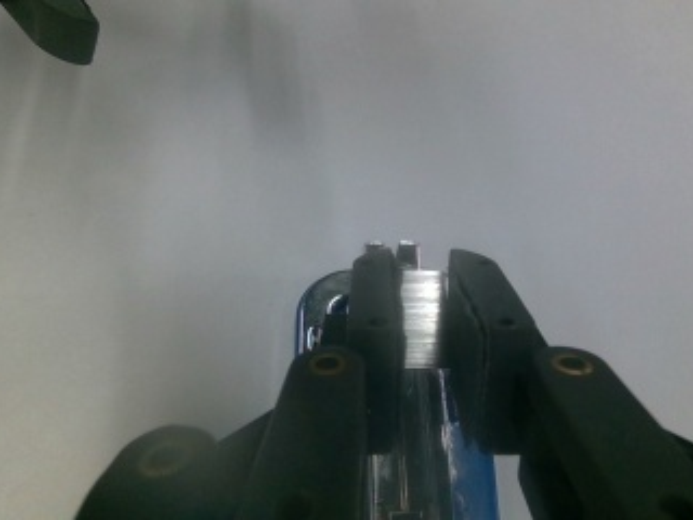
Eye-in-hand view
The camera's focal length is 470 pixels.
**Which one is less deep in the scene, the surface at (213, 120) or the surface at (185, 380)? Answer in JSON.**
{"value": "surface at (185, 380)"}

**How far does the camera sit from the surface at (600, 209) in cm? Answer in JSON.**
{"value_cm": 18}

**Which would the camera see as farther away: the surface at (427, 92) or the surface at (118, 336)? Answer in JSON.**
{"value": "surface at (427, 92)"}

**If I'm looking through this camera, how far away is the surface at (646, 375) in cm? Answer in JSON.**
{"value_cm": 15}

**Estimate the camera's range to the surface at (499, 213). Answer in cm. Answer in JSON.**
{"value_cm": 18}

